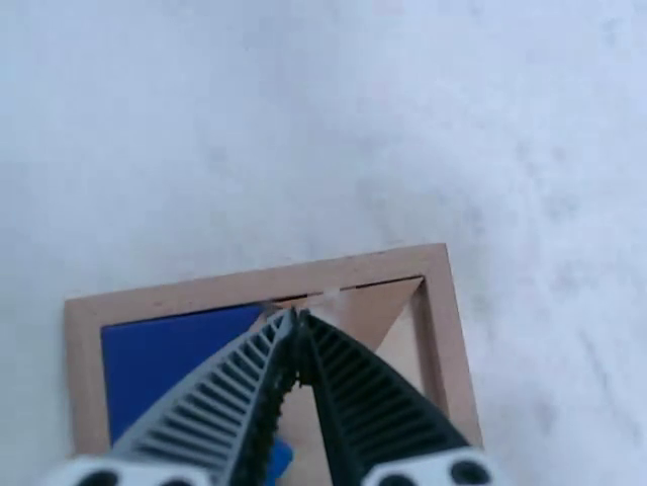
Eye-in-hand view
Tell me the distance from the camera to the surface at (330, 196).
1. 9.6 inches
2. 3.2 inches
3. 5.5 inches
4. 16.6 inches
3. 5.5 inches
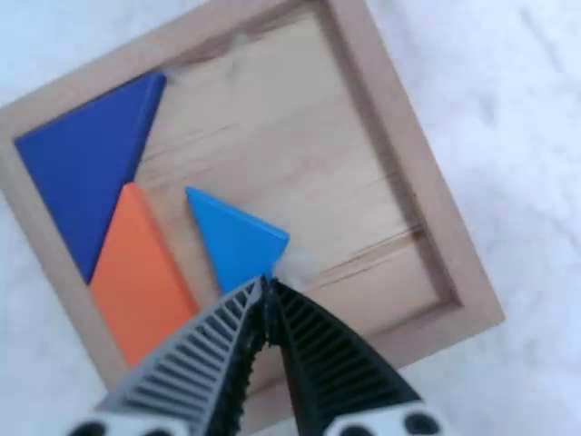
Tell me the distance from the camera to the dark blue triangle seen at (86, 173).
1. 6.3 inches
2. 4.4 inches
2. 4.4 inches
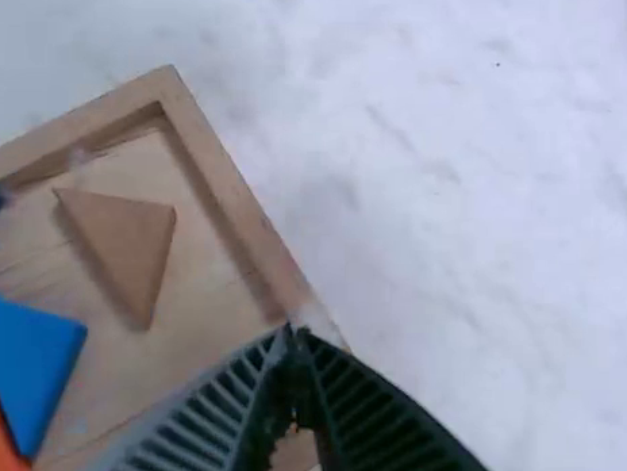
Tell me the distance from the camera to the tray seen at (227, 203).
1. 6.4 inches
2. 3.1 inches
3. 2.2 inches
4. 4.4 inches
1. 6.4 inches
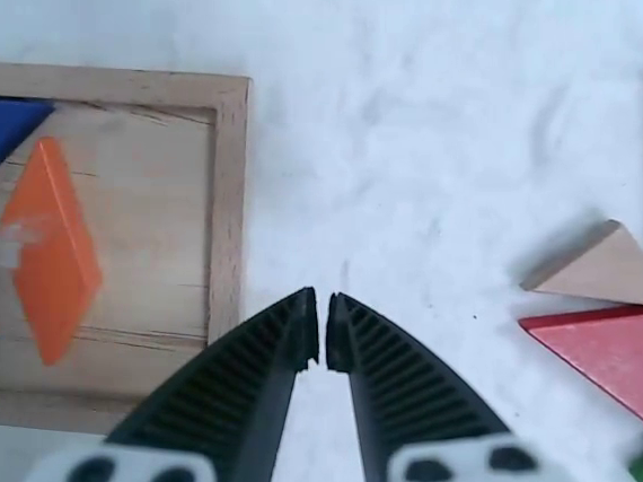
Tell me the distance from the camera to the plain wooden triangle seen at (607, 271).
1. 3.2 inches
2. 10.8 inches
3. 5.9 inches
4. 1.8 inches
3. 5.9 inches
